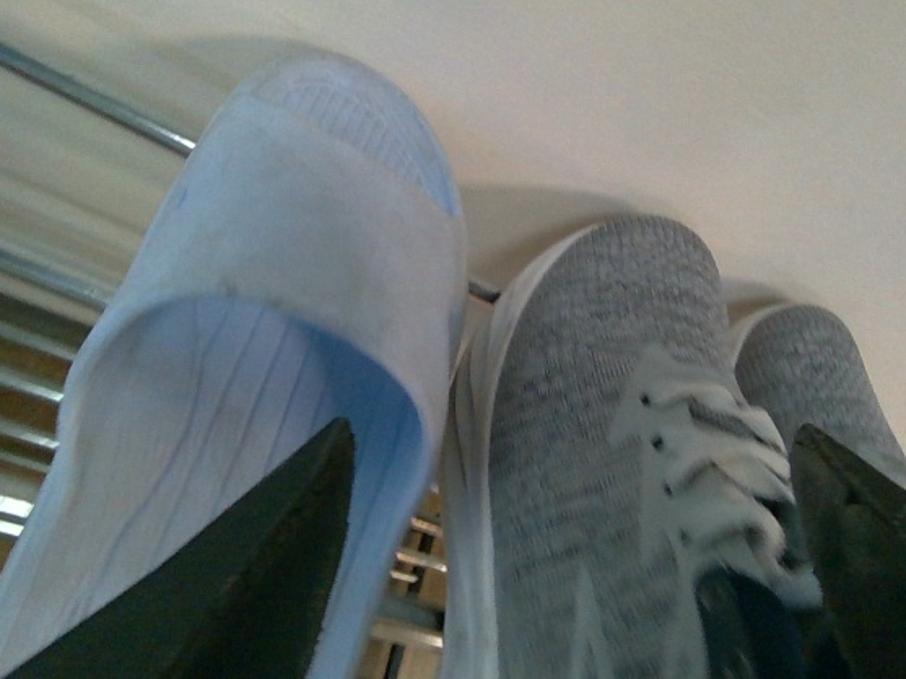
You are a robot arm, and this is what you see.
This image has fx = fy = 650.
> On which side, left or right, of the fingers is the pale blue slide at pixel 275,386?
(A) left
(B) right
A
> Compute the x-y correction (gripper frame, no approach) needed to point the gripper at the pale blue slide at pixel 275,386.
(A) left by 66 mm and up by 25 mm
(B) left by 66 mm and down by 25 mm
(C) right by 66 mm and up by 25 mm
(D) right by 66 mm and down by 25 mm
B
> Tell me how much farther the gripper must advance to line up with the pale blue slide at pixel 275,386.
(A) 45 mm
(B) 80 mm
A
